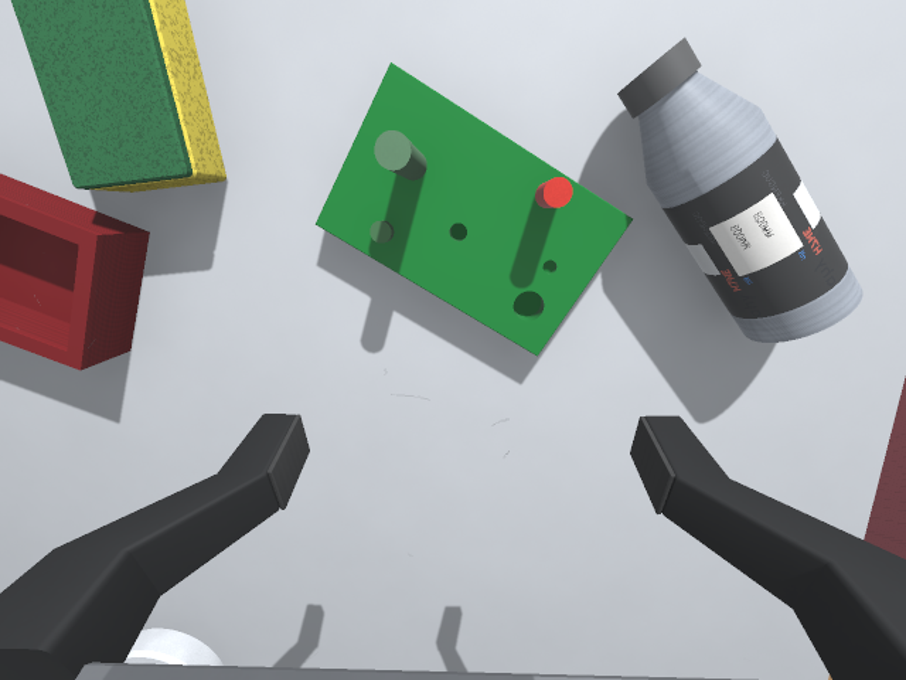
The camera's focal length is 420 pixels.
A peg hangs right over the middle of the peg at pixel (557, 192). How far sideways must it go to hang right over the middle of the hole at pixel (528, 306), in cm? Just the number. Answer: 6
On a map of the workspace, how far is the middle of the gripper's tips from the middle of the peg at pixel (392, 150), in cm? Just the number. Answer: 8
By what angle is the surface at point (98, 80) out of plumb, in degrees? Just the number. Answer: 90
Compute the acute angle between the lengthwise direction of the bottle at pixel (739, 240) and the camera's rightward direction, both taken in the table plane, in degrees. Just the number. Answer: 51
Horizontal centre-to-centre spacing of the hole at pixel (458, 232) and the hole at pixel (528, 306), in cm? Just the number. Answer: 5
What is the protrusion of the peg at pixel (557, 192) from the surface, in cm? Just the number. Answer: 3
